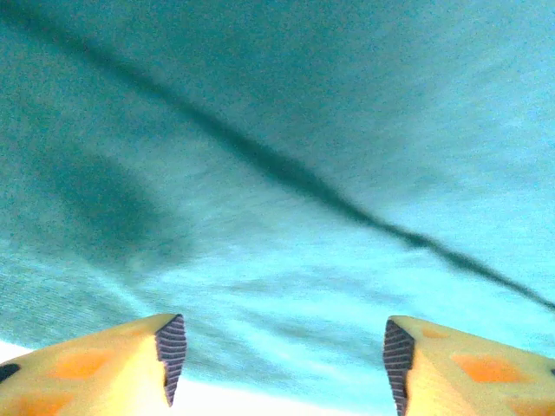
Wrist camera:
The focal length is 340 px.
Input: Could you estimate how far pixel (132, 42) is from the camera?
Output: 83 mm
Input: Could you estimate how far pixel (257, 210) is from the camera?
Output: 116 mm
Input: Could you estimate how far pixel (10, 255) is from the camera?
Output: 101 mm
Input: Could you estimate how far pixel (113, 282) is from the camera?
Output: 115 mm
Input: Could you estimate how far pixel (437, 111) is from the camera?
Output: 116 mm
Input: Could you estimate how far pixel (238, 289) is from the camera?
Output: 132 mm
